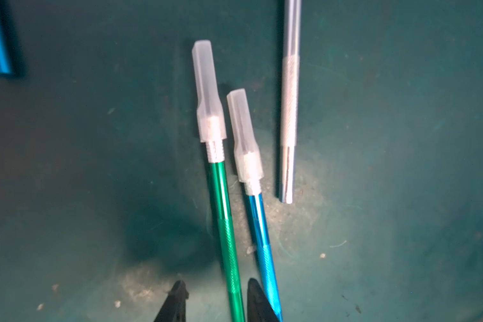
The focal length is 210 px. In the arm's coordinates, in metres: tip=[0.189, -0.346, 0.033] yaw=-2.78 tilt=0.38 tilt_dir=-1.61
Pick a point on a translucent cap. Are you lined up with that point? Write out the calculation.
Translucent cap: at (210, 113)
Spot straight below the gripper: (210, 251)
Error right in the image ≈ -0.001 m
Error up in the image ≈ 0.068 m
Image right, in the arm's axes = (cos(yaw), sin(yaw)) = (cos(-2.78), sin(-2.78)) = (-0.935, -0.354)
Image up, in the arm's axes = (-sin(yaw), cos(yaw)) = (0.354, -0.935)
Move = error right · image right + error up · image up = -0.001 · (-0.935, -0.354) + 0.068 · (0.354, -0.935) = (0.025, -0.063) m
Goal = tip + move = (0.189, -0.346) + (0.025, -0.063) = (0.214, -0.409) m
Length of the move = √(0.025² + (-0.063)²) = 0.068 m
Lined up (within 0.02 m)? 0.068 ≥ 0.02, so no
